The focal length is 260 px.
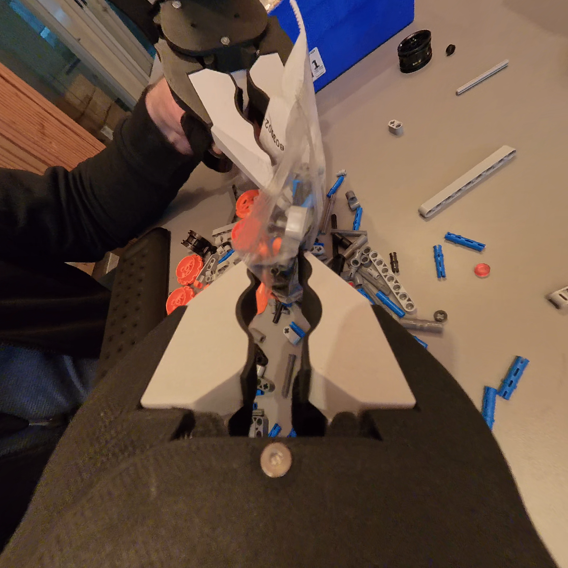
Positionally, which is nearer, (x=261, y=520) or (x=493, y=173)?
(x=261, y=520)

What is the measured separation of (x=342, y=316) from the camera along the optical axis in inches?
3.54

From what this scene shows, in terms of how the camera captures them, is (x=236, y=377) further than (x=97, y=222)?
No

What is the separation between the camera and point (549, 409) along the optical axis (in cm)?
13.2

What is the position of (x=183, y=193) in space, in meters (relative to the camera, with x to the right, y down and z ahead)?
(-0.162, -0.147, 0.416)

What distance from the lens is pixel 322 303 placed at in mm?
95

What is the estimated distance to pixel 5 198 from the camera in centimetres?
30.2

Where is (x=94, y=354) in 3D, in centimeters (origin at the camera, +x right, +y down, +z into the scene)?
(-24.2, 8.9, 33.2)

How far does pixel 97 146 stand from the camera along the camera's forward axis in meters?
0.629

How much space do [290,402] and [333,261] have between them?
116 mm

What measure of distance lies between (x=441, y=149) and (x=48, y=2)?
5114 millimetres

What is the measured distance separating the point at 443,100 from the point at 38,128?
2.345 feet

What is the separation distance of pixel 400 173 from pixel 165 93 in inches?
9.09

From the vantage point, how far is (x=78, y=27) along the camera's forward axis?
126.41 inches

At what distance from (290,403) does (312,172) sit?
0.160 meters

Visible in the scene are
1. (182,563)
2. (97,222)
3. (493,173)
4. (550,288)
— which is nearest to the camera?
(182,563)

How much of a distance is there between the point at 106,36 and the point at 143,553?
563.7 centimetres

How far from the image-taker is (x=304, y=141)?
113 millimetres

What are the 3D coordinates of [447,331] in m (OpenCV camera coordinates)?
(0.102, 0.029, 0.167)

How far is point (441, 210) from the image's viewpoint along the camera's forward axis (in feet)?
0.650

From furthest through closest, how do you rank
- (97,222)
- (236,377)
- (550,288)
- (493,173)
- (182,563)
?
(97,222) → (493,173) → (550,288) → (236,377) → (182,563)

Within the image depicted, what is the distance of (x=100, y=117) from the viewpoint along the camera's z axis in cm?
324.0

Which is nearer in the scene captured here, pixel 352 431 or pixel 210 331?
pixel 352 431
